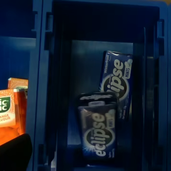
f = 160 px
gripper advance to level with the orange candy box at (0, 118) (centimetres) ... 3.8
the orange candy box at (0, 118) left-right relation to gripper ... left
